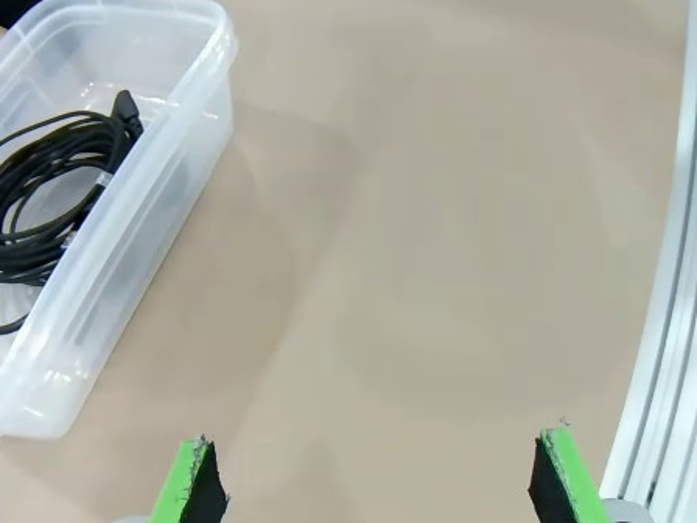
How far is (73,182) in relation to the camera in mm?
441

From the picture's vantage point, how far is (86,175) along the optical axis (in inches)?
17.48

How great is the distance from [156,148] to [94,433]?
198 mm

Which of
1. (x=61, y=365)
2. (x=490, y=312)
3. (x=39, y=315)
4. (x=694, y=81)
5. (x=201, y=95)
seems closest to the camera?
(x=39, y=315)

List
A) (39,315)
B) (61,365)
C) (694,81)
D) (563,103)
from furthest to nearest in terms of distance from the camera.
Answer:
(694,81), (563,103), (61,365), (39,315)

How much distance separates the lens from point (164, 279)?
0.40 m

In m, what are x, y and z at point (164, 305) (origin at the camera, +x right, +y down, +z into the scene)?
(-0.134, 0.031, 0.393)

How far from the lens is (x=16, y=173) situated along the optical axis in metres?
0.40

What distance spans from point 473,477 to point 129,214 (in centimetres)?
26.5

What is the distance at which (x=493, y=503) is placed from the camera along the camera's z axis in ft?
1.05

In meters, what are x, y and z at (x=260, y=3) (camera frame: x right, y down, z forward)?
(-0.093, -0.269, 0.542)

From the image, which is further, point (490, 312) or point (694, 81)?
point (694, 81)

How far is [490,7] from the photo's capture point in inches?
20.76

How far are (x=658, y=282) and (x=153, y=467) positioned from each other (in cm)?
51.6

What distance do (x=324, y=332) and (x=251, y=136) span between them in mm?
184

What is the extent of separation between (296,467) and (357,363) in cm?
7.9

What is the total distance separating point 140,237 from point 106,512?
18.5 cm

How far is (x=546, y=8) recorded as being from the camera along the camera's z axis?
527 millimetres

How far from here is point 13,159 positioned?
0.40 metres

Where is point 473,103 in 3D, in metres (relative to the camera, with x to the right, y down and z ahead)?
(0.106, -0.137, 0.466)

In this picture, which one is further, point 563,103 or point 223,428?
point 563,103

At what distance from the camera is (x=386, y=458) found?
1.109 feet

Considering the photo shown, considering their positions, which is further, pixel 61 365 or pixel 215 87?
pixel 215 87
